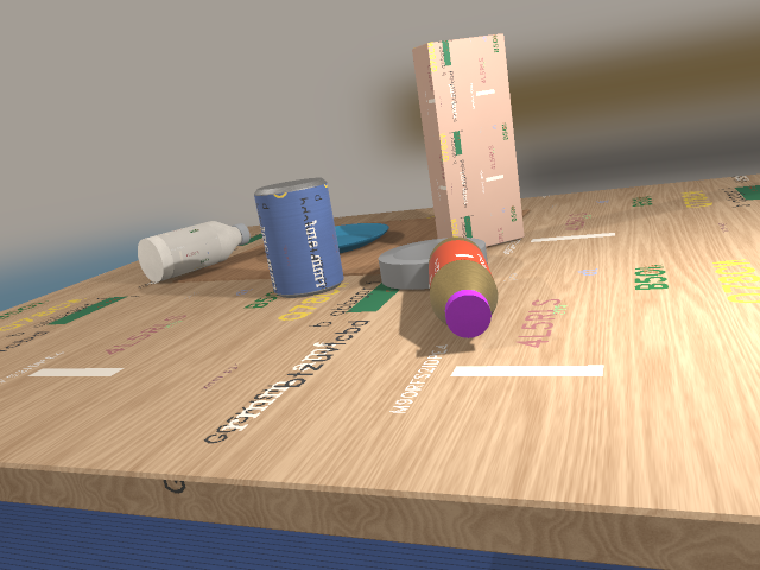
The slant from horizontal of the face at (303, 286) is 89°.
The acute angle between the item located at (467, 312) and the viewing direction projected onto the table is 6°.
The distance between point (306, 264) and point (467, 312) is 24.6 cm.
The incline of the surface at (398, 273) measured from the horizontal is 90°.
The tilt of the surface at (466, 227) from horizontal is 90°.
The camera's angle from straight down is 76°.
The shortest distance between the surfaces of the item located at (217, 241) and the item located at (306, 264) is 19.1 cm.
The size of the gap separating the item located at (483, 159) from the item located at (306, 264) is 12.4 cm.
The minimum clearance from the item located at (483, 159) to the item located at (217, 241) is 29.9 cm.
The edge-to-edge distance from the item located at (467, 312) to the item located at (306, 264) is 11.7 cm.
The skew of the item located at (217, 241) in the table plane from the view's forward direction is 43°.
